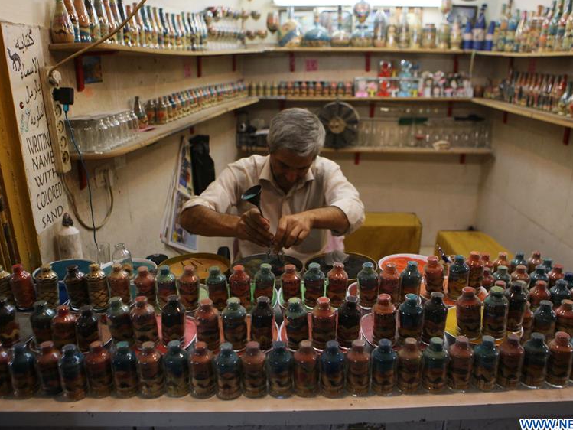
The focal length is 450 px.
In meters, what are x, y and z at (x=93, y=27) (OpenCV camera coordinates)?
(-0.93, -0.91, 2.20)

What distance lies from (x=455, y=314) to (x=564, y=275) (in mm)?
495

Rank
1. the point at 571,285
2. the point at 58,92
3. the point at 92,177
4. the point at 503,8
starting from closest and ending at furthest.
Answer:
the point at 571,285 → the point at 58,92 → the point at 92,177 → the point at 503,8

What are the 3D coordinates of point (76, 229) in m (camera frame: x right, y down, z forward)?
(-0.97, 0.07, 2.11)

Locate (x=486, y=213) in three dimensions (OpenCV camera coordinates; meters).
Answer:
(2.18, -0.02, 4.86)

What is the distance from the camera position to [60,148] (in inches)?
79.8

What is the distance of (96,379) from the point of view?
1180 millimetres

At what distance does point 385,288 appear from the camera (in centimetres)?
140

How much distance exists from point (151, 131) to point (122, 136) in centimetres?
36

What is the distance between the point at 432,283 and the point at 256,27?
159 inches

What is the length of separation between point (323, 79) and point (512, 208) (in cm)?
236

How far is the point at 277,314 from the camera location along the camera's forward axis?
139 centimetres

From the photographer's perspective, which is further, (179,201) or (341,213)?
(179,201)

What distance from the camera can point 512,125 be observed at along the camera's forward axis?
4.22 meters

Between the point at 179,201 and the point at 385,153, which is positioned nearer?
the point at 179,201

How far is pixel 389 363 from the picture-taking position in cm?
115

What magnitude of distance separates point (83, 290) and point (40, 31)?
1210mm

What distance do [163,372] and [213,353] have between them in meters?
0.14

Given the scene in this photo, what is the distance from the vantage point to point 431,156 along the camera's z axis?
199 inches

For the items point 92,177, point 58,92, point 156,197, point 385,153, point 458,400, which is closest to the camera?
point 458,400

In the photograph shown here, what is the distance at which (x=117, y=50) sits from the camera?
214 centimetres

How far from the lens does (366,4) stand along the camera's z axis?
4285 mm

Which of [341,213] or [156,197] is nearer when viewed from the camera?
[341,213]
